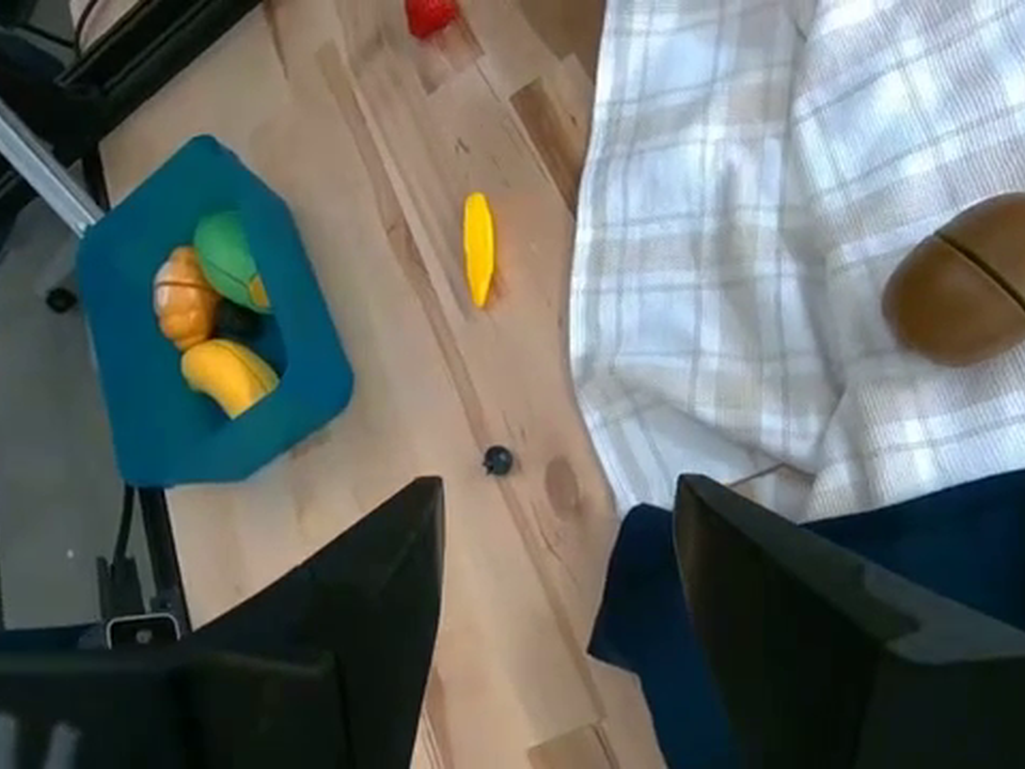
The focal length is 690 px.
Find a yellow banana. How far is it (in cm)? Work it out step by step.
Location: (225, 372)
Edges: (206, 393), (248, 351)
Apparent size = √((248 - 206)² + (393 - 351)²) = 59 px
Real size ≈ 3.5 cm
Depth = focal length × real size / apparent size = 690 × 3.5 / 59 = 40.9 cm
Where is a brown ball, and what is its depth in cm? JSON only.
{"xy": [989, 278], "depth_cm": 23.0}
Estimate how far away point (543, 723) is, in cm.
31.7
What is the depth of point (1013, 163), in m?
0.270
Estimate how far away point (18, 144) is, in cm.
50.8
